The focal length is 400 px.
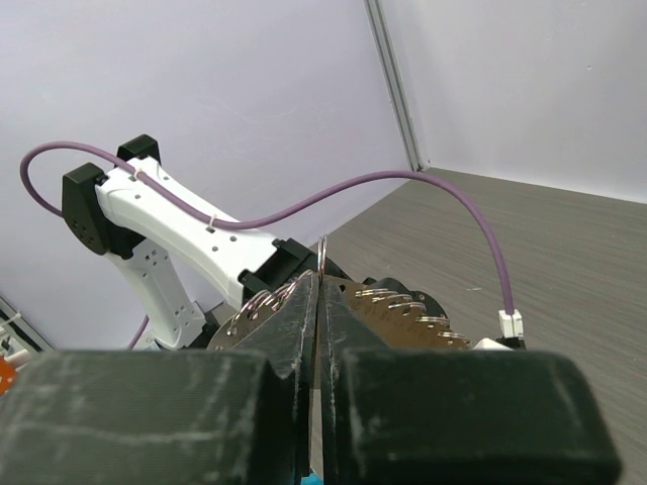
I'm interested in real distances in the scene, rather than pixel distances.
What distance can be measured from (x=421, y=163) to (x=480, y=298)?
2.006ft

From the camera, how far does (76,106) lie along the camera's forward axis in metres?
0.720

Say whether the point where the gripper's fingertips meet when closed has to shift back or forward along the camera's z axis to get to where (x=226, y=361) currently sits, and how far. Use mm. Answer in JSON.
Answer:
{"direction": "back", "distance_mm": 110}

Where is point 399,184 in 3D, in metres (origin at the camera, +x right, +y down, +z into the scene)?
(0.219, -0.169, 1.161)

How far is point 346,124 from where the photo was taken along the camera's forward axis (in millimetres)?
1023

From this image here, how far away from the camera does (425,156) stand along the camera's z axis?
3.725 ft

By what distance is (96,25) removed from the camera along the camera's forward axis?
701 mm

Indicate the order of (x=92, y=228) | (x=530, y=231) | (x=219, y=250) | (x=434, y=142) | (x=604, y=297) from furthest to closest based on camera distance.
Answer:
(x=434, y=142), (x=530, y=231), (x=604, y=297), (x=92, y=228), (x=219, y=250)

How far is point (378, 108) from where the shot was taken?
1056mm

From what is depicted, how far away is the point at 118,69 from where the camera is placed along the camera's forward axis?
73.7cm

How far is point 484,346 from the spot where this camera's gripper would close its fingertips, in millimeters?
229

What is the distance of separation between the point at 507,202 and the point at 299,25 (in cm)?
60.2

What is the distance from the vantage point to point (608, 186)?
73.7 cm

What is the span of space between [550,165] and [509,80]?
19.4cm

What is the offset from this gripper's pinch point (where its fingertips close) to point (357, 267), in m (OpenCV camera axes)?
(0.071, 0.035, 0.684)

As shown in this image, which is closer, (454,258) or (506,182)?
(454,258)

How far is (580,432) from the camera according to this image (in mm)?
30

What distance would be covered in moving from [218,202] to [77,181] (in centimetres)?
56.2

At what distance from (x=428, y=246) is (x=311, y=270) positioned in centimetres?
51.6

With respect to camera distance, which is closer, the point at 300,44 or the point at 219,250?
the point at 219,250

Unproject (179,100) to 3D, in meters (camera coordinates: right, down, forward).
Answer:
(-0.298, -0.290, 0.806)

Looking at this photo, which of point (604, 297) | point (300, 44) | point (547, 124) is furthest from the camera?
point (300, 44)

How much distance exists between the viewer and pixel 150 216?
356 millimetres

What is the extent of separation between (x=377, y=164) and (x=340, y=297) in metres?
1.029

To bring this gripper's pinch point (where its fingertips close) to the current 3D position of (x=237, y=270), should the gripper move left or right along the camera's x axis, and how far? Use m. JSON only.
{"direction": "left", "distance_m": 0.071}

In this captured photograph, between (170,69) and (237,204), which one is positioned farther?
(237,204)

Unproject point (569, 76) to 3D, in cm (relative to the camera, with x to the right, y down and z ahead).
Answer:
(43.2, -29.3, 69.1)
